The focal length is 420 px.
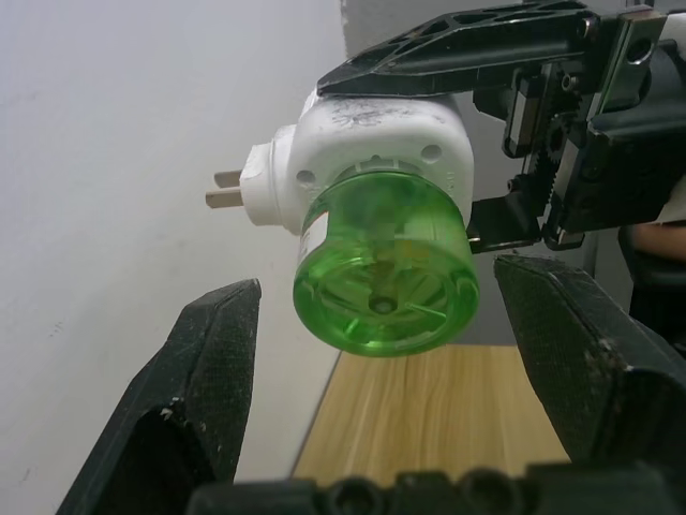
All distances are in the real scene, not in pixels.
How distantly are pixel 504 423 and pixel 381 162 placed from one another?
380 millimetres

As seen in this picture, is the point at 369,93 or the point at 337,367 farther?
the point at 337,367

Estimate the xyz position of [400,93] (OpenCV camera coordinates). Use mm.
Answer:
(14, -41, 108)

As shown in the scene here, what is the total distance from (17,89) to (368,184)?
6.08 inches

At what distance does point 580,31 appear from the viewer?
10.2cm

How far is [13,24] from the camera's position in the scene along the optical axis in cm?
16.0

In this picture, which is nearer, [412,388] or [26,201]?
[26,201]

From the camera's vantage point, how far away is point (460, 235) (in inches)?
3.77

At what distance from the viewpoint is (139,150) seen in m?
0.227

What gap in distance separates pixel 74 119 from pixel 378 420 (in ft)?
1.206

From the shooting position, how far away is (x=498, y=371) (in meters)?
0.472

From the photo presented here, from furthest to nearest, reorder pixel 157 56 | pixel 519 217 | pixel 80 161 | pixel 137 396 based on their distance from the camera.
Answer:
1. pixel 157 56
2. pixel 80 161
3. pixel 519 217
4. pixel 137 396

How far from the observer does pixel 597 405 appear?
2.51 inches

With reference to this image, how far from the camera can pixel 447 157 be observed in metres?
0.105

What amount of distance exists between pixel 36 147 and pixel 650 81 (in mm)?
214

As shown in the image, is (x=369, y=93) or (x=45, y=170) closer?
(x=369, y=93)

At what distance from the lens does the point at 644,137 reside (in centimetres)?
10.5

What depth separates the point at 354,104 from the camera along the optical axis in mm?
107

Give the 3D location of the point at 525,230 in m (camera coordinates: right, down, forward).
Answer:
(0.062, -0.008, 0.142)

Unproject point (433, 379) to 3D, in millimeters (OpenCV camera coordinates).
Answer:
(101, 141, 474)

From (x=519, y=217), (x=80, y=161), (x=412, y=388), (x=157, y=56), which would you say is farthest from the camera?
(x=412, y=388)

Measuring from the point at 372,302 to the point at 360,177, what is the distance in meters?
0.030

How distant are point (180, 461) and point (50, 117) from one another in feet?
0.574
